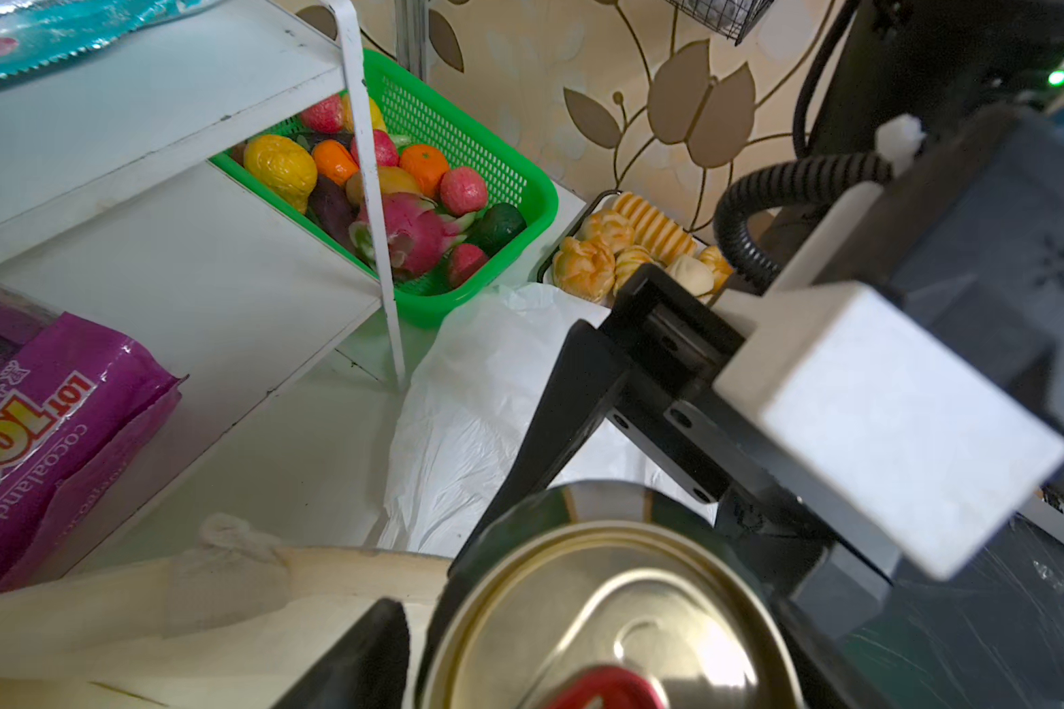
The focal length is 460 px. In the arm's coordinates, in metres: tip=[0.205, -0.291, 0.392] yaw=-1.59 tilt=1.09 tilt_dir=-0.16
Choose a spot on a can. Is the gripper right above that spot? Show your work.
Can: pixel (613, 650)
Where the gripper would land: (582, 629)
Gap right in the image ≈ -0.003 m
Gap up in the image ≈ -0.005 m
Image right, in the arm's axes = (cos(yaw), sin(yaw)) = (cos(-1.59), sin(-1.59)) = (-0.019, -1.000)
Image up, in the arm's axes = (-sin(yaw), cos(yaw)) = (1.000, -0.019)
Move = gap right × image right + gap up × image up = -0.003 × (-0.019, -1.000) + (-0.005) × (1.000, -0.019) = (-0.005, 0.003) m
Target = tip + move = (0.205, -0.291) + (-0.005, 0.003) = (0.200, -0.288) m
Length of the move = √((-0.005)² + 0.003²) = 0.006 m
Lined up (within 0.02 m)? 0.006 < 0.02, so yes
